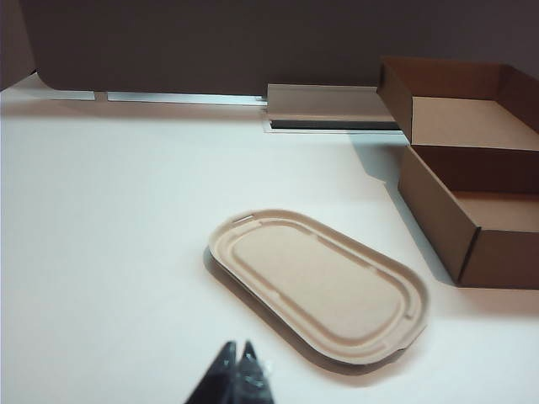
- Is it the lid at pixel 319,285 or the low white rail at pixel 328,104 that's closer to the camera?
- The lid.
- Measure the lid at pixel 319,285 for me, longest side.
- 196 mm.
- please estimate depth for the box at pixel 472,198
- 486 mm.
